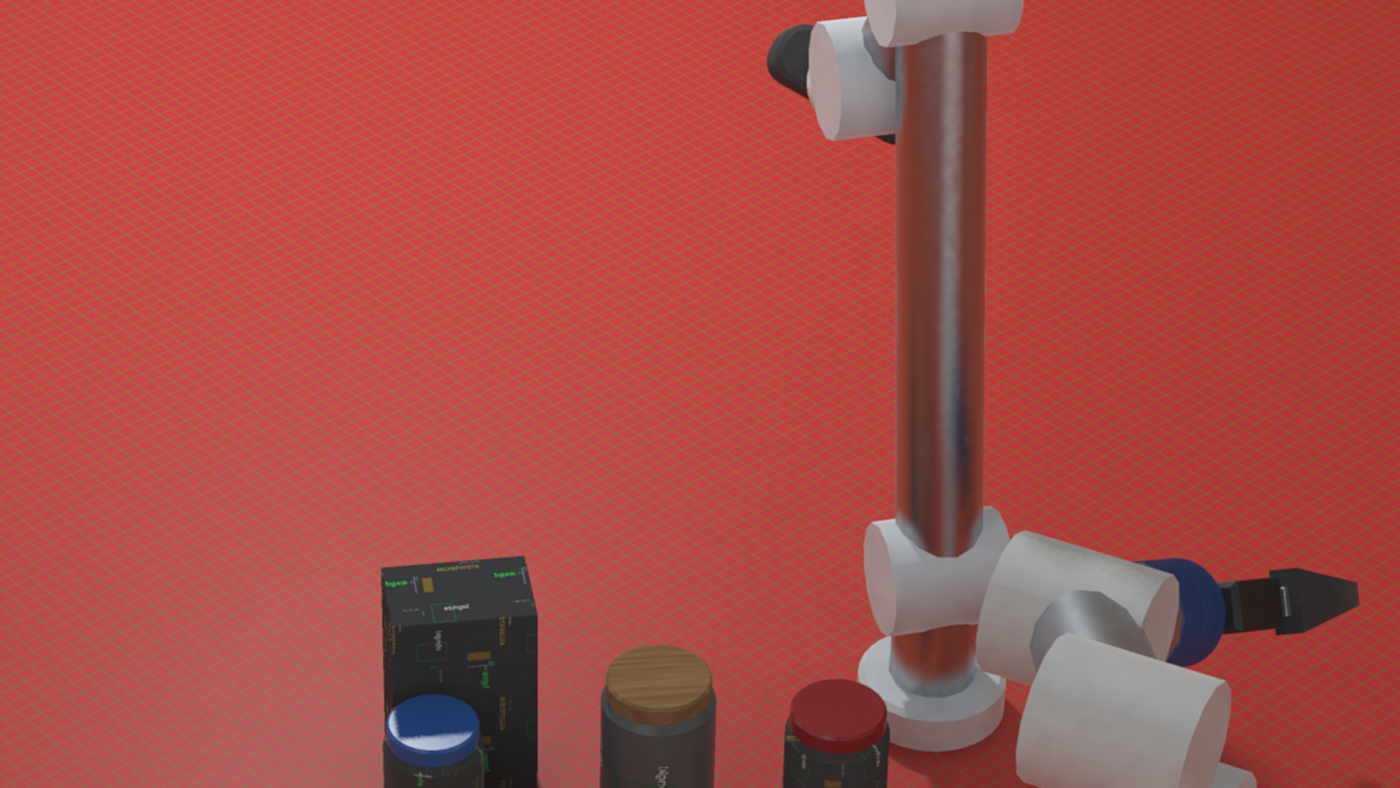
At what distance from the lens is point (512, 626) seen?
9.818ft

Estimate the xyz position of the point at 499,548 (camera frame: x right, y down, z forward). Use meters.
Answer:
(-0.151, 0.116, 3.315)

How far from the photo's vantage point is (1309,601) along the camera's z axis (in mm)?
2998

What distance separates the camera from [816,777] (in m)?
2.976

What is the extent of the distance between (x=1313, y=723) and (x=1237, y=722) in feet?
0.180

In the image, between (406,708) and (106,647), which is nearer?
(406,708)

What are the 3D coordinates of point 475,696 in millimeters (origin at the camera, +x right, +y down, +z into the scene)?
(-154, 208, 3022)

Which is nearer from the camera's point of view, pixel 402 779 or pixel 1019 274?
pixel 402 779

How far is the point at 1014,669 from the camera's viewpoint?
111.98 inches

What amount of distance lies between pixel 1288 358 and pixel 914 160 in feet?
2.307

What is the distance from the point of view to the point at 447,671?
3.006 meters

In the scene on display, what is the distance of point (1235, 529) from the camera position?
335.6 centimetres

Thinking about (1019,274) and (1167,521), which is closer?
(1167,521)

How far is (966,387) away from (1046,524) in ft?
1.216

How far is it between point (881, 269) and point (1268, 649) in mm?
563

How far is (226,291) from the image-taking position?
358.8 cm

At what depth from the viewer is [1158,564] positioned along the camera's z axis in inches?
114.80
